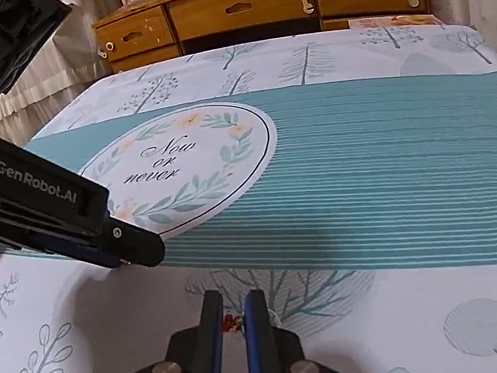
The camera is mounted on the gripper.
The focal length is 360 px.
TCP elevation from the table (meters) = 0.04
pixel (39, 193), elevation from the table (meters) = 0.10
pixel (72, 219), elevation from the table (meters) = 0.09
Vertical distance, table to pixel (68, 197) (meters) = 0.09
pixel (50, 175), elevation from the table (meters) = 0.10
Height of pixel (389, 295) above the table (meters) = 0.00
